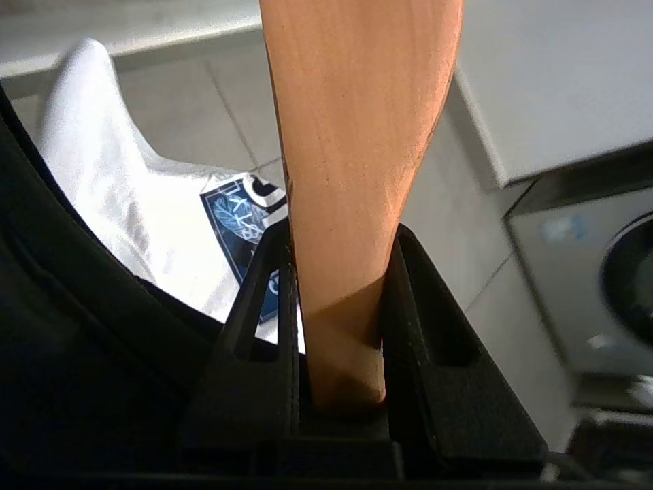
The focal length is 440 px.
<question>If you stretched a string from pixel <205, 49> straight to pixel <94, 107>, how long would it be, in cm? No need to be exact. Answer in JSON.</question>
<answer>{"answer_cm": 57}</answer>
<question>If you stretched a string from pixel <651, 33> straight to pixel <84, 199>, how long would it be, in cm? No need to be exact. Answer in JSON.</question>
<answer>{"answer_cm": 122}</answer>
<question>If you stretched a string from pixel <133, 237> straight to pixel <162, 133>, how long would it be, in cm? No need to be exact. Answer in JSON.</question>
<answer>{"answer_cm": 48}</answer>
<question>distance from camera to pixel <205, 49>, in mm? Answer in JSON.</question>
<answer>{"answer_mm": 861}</answer>
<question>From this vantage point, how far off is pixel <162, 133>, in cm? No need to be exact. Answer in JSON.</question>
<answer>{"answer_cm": 80}</answer>
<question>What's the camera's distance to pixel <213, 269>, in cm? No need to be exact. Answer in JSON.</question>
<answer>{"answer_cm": 44}</answer>
